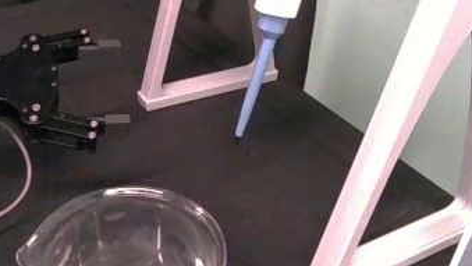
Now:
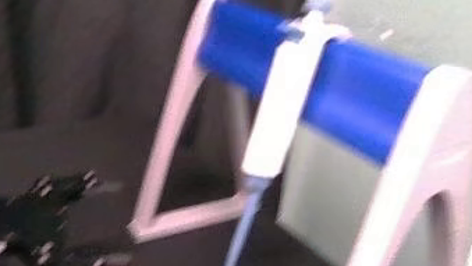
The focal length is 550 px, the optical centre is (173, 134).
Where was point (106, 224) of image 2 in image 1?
[112, 96]
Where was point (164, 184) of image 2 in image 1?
[176, 53]
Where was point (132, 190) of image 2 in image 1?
[141, 60]
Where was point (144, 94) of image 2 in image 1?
out of view
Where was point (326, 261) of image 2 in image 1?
[351, 122]
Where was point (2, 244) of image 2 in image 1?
out of view
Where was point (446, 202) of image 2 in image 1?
out of view
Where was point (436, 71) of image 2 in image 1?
out of view
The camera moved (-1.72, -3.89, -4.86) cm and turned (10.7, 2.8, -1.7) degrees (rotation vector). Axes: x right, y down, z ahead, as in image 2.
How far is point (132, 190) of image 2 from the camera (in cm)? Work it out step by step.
Match in image 1: (141, 60)
Lens distortion: small
With the camera's turn undone = (141, 60) rotated by (-10.7, -2.8, 1.7) degrees = (115, 162)
Disparity in y = 162 - 190 = -28 px
Pixels from centre = 162 - 134 = 28 px
Depth = (focal length * move down - pixels from centre * move ahead) / disparity = (550 * (-3.89) - 28 * (-4.86)) / (-28) = (-2139.5 - (-136.08)) / (-28) = -2003.42 / (-28) = 71.6 cm
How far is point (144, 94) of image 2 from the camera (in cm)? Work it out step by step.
Match in image 1: out of view, so can't triangulate
Depth ≈ 95.0 cm
